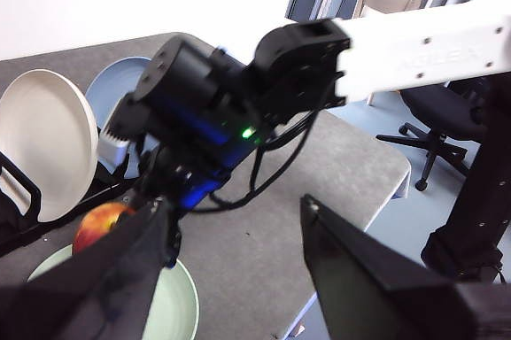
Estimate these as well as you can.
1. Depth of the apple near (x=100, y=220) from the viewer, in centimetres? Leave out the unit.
37.8
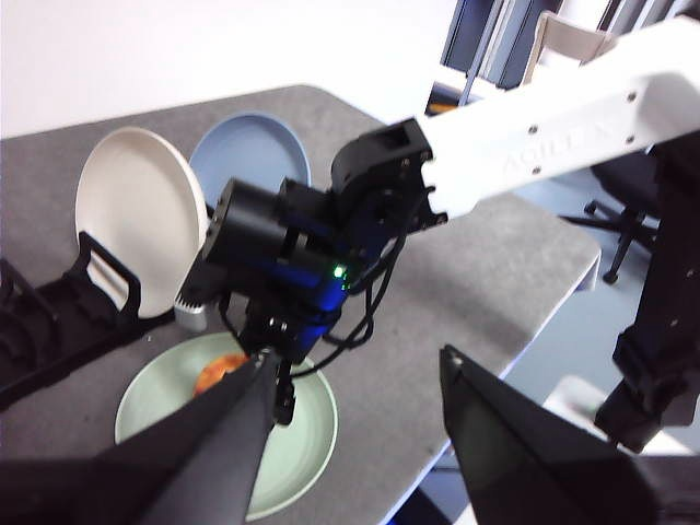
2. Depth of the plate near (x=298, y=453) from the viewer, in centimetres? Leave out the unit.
47.4
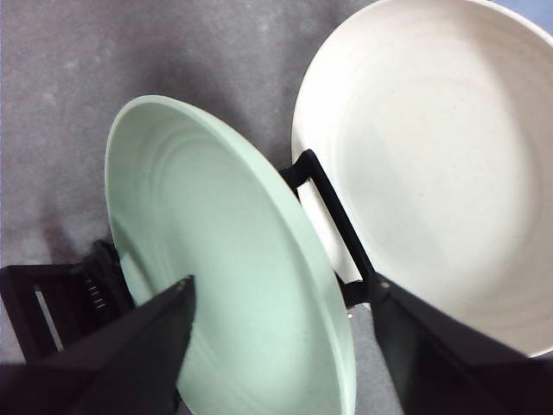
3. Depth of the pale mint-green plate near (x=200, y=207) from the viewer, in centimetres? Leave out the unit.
21.2
